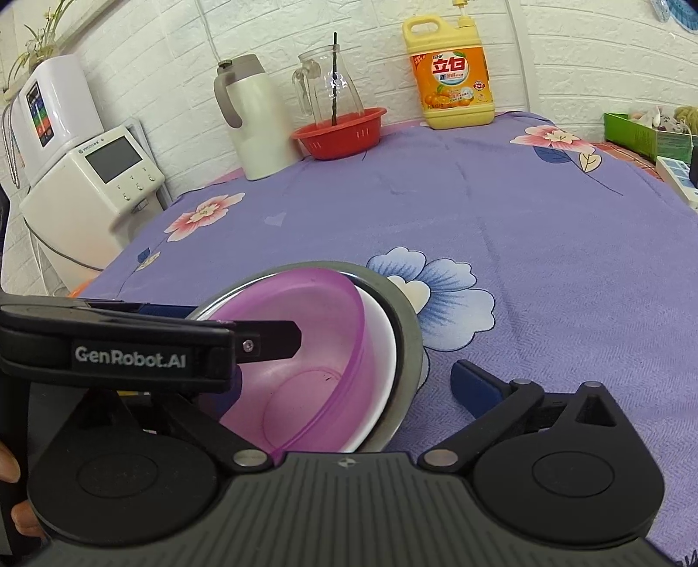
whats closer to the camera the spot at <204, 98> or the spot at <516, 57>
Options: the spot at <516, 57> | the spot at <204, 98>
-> the spot at <516, 57>
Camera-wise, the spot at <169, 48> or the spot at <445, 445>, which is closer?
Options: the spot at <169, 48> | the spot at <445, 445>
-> the spot at <445, 445>
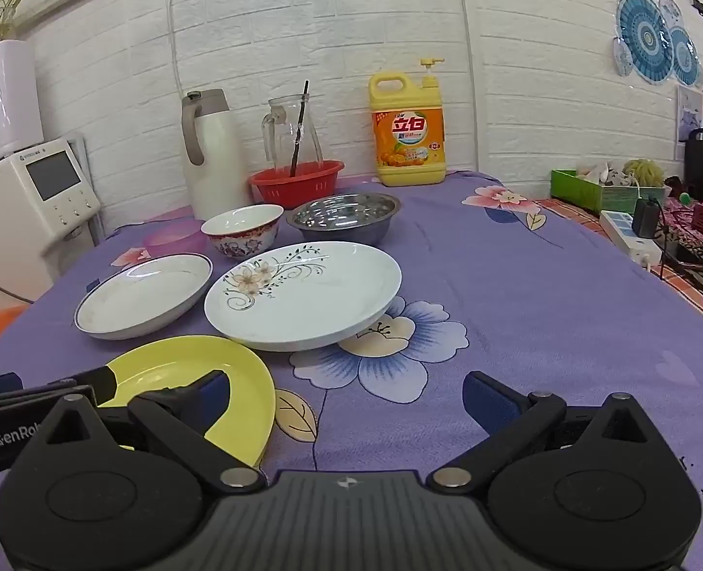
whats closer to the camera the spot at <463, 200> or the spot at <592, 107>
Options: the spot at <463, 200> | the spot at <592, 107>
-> the spot at <463, 200>
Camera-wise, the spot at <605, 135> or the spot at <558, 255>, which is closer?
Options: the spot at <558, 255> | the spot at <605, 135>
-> the spot at <558, 255>
